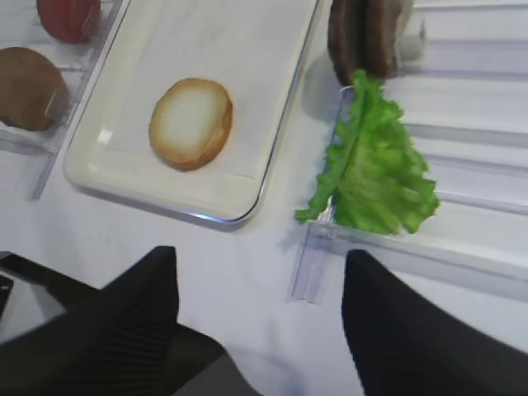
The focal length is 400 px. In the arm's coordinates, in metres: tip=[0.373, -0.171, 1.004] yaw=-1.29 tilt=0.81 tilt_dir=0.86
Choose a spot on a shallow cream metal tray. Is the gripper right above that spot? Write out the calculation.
Shallow cream metal tray: pixel (124, 186)
Where the gripper would land: (402, 286)
Error right in the picture ≈ -0.276 m
Error up in the picture ≈ 0.109 m
Picture right, in the arm's axes = (cos(yaw), sin(yaw)) = (cos(-1.29), sin(-1.29)) = (0.277, -0.961)
Picture up, in the arm's axes = (-sin(yaw), cos(yaw)) = (0.961, 0.277)
Move = error right * picture right + error up * picture up = -0.276 * (0.277, -0.961) + 0.109 * (0.961, 0.277) = (0.028, 0.295) m
Goal = tip + move = (0.373, -0.171) + (0.028, 0.295) = (0.401, 0.124) m
Distance to move = sqrt(0.028^2 + 0.295^2) = 0.296 m
Lined up (within 0.02 m)? 0.296 >= 0.02, so no
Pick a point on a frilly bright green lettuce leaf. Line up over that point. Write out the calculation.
Frilly bright green lettuce leaf: pixel (375, 165)
Where the gripper would land: (402, 286)
Error right in the picture ≈ 0.004 m
Error up in the picture ≈ 0.073 m
Picture right, in the arm's axes = (cos(yaw), sin(yaw)) = (cos(-1.29), sin(-1.29)) = (0.277, -0.961)
Picture up, in the arm's axes = (-sin(yaw), cos(yaw)) = (0.961, 0.277)
Move = error right * picture right + error up * picture up = 0.004 * (0.277, -0.961) + 0.073 * (0.961, 0.277) = (0.071, 0.016) m
Goal = tip + move = (0.373, -0.171) + (0.071, 0.016) = (0.444, -0.155) m
Distance to move = sqrt(0.071^2 + 0.016^2) = 0.073 m
Lined up to begin with (within 0.02 m)? 0.073 >= 0.02, so no
